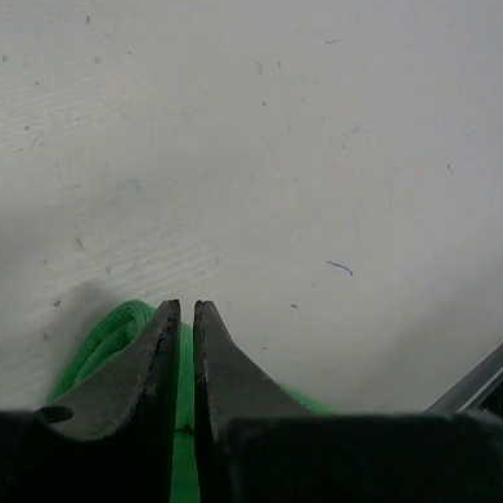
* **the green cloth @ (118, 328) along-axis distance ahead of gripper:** 3.9 cm.
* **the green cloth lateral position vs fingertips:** 3.7 cm left.
